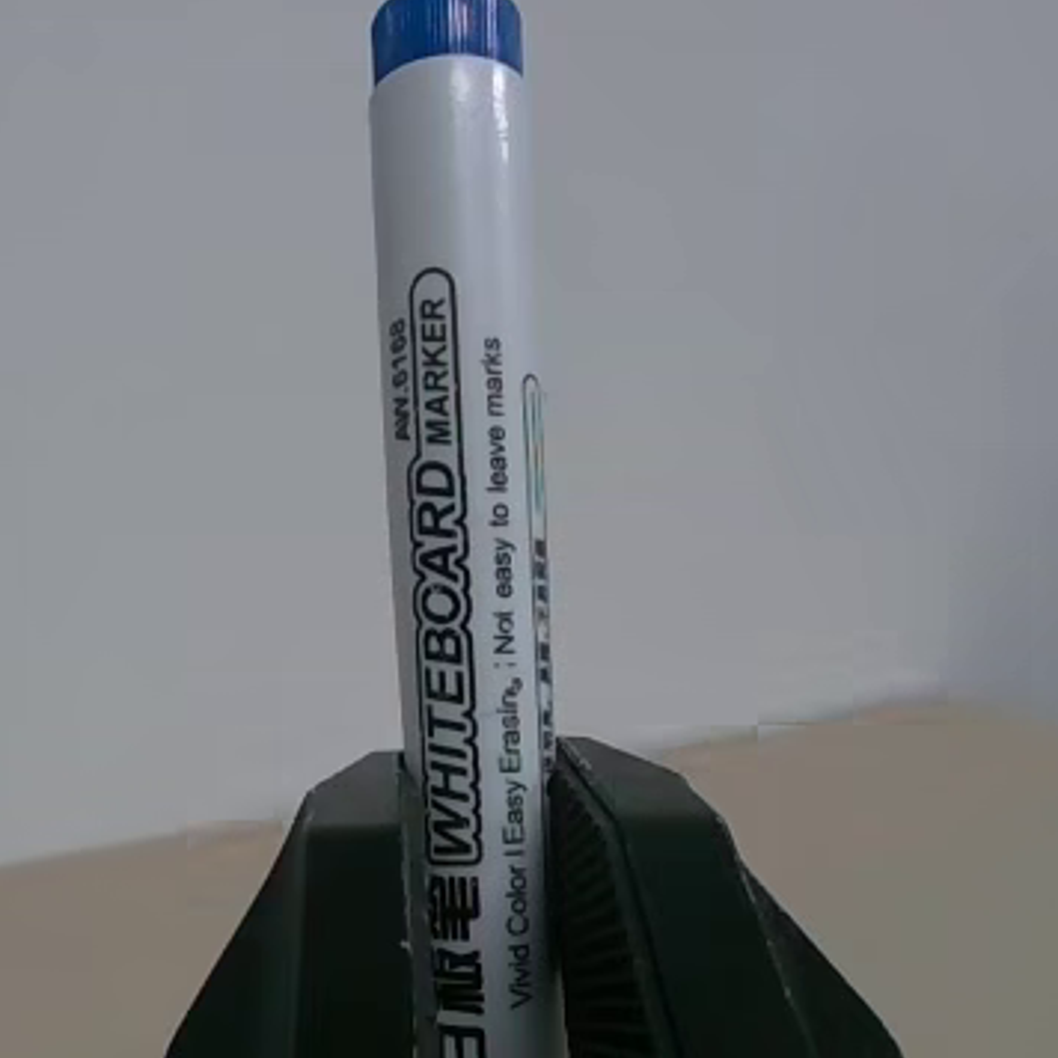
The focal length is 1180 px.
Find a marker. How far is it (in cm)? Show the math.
Position in the image: (447, 37)
Edge pixels: (402, 689), (545, 682)
Apparent size = √((545 - 402)² + (689 - 682)²) = 143 px
True size ≈ 1.1 cm
Depth = focal length × true size / apparent size = 1180 × 1.1 / 143 = 9.1 cm
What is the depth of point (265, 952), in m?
0.069
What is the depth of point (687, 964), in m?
0.066
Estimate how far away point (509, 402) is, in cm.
9.0
